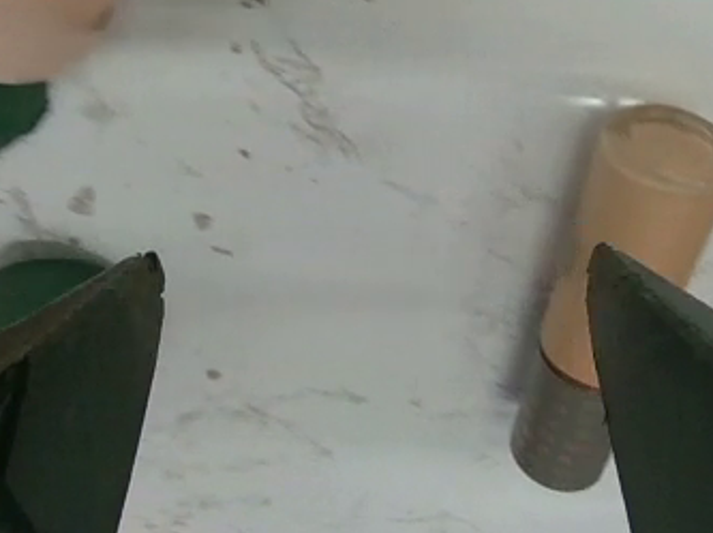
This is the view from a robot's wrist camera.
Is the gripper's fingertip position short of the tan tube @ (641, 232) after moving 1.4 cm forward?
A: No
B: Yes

B

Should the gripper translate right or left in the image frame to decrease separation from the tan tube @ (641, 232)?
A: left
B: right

B

